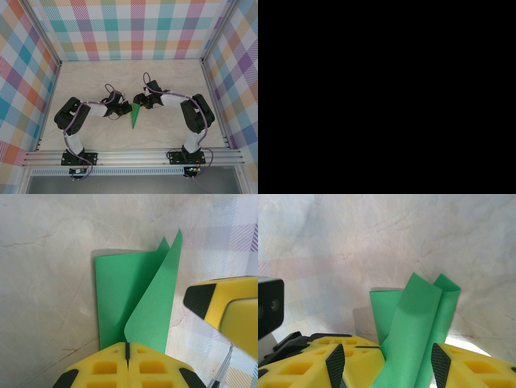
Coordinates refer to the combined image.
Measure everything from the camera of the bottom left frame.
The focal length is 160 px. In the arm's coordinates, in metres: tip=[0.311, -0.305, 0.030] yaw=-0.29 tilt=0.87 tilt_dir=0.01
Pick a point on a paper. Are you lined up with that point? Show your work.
Paper: pixel (117, 287)
Going straight down, the gripper lands at: (114, 344)
Gap right in the picture ≈ 0.000 m
Gap up in the picture ≈ 0.038 m
Picture right, in the arm's axes = (cos(yaw), sin(yaw)) = (cos(-0.29), sin(-0.29)) = (0.958, -0.286)
Picture up, in the arm's axes = (-sin(yaw), cos(yaw)) = (0.286, 0.958)
Move = gap right × picture right + gap up × picture up = 0.000 × (0.958, -0.286) + 0.038 × (0.286, 0.958) = (0.011, 0.036) m
New position = tip + move = (0.311, -0.305) + (0.011, 0.036) = (0.322, -0.269) m
Length of the move = √(0.011² + 0.036²) = 0.038 m
Lined up (within 0.02 m)? 0.038 ≥ 0.02, so no
